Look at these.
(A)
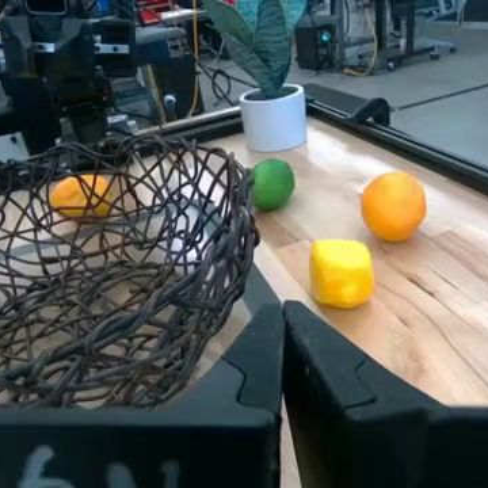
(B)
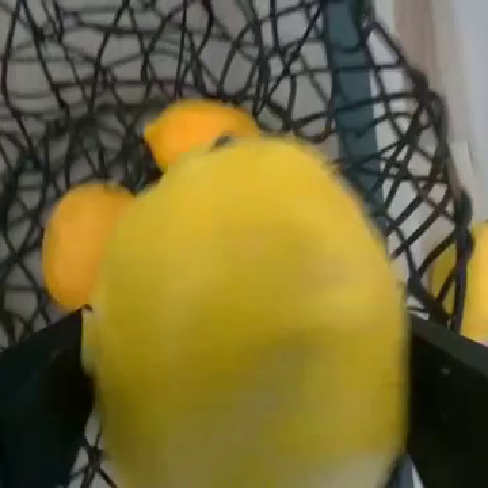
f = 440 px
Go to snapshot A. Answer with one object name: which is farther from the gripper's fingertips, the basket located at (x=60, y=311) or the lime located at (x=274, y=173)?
The lime.
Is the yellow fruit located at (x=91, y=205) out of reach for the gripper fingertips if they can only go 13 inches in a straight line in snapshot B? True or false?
False.
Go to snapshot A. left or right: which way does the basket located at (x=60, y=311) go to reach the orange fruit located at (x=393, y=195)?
Right.
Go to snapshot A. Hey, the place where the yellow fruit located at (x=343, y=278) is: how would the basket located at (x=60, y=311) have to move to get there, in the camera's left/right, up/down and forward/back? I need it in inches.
8.7 inches right, 1.2 inches up, 2.2 inches back.
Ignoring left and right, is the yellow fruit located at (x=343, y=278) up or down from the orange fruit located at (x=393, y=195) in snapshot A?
Down.
